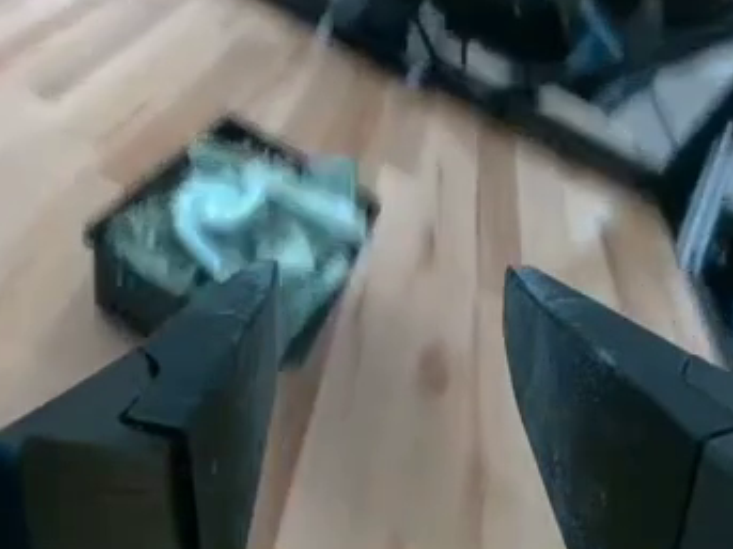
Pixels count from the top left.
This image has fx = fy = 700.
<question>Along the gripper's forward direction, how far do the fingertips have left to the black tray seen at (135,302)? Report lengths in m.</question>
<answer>0.187 m.</answer>
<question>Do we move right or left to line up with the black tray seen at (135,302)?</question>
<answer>That's left.</answer>
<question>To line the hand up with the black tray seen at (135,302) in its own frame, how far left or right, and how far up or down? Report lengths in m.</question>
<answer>You'd move 0.105 m left and 0.107 m down.</answer>
